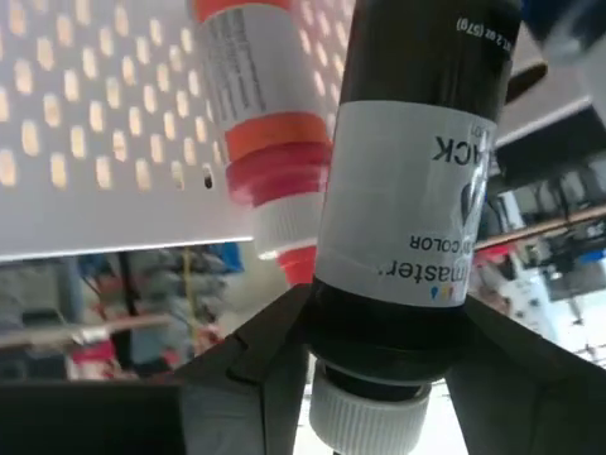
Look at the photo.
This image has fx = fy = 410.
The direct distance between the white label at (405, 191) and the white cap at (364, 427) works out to 2 inches.
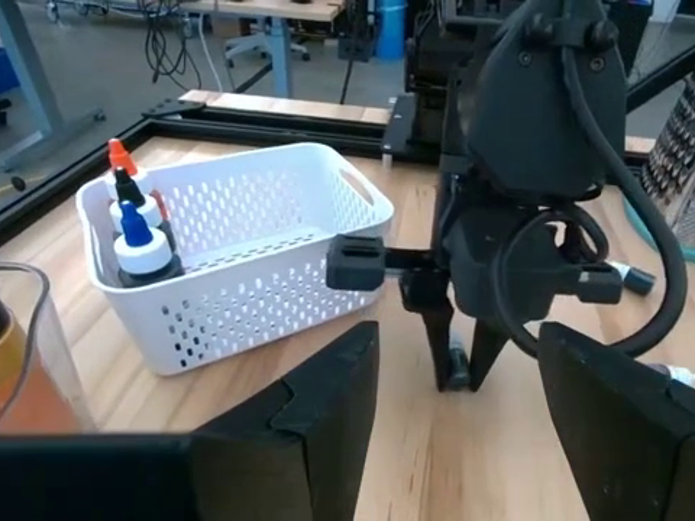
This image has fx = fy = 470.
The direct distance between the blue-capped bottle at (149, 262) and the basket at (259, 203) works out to 7 inches.
